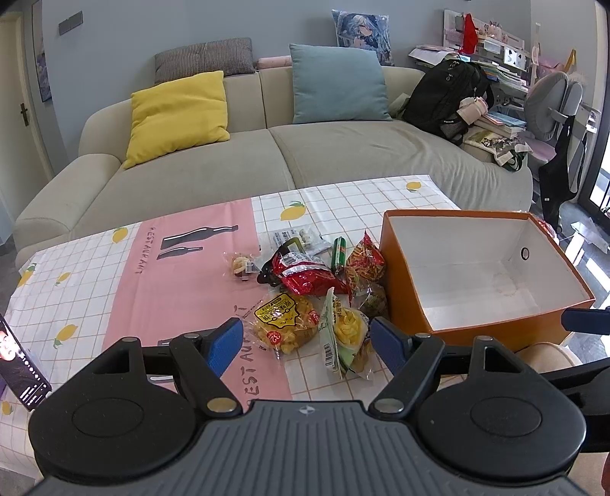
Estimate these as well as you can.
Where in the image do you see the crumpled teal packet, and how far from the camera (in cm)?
can't see any crumpled teal packet

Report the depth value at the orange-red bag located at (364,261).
40.0 cm

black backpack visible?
yes

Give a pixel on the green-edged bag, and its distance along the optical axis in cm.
(343,332), 30.8 cm

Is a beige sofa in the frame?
yes

